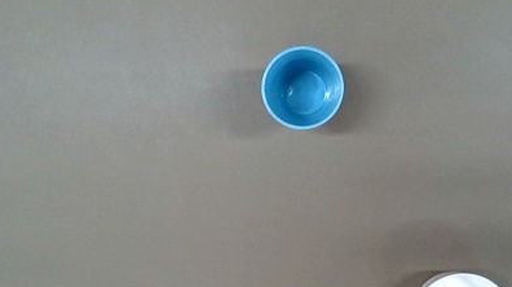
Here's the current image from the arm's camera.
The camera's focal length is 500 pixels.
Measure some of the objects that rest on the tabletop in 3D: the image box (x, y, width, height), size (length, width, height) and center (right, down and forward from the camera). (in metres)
- blue cup: [261, 47, 83, 82]; [0.085, 0.085, 0.073]; [0.054, -0.060, 0.574] m

